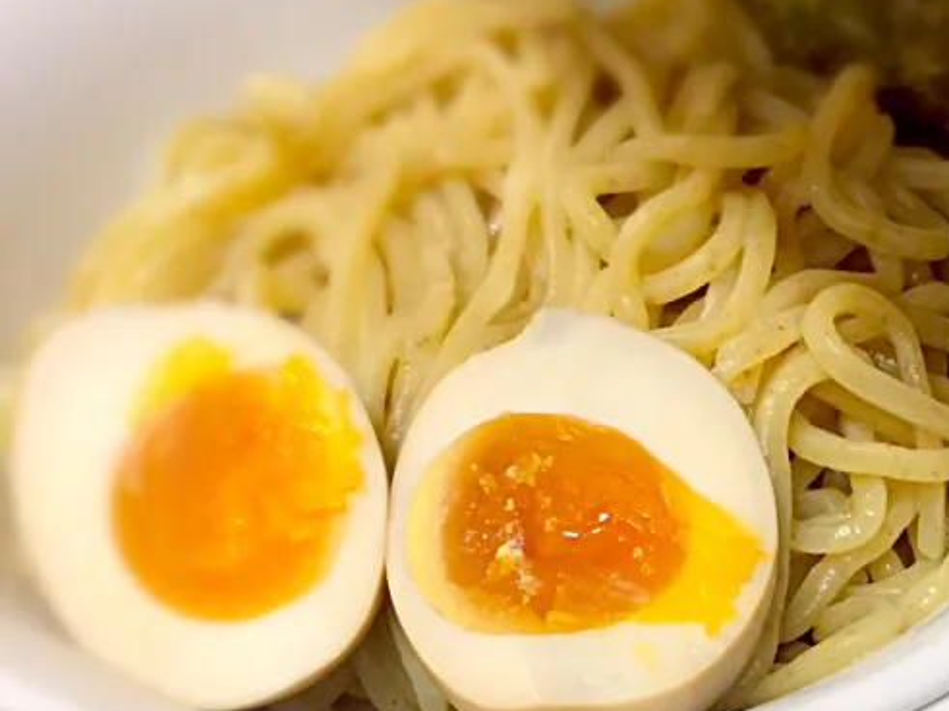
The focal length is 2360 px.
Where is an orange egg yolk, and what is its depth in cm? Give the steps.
Location: (571, 532)
Opposite edges: (412, 509), (756, 563)
Span in the image = √((756 − 412)² + (563 − 509)²) = 348 px
Actual span ≈ 4.2 cm
Depth = focal length × actual span / span in the image = 2360 × 4.2 / 348 = 28.5 cm
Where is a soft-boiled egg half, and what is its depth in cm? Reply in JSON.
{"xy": [580, 534], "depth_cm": 28.6}
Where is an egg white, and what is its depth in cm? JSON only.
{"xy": [627, 650], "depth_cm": 28.0}
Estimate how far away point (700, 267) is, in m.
0.320
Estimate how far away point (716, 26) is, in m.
0.340
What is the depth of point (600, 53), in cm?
34.3
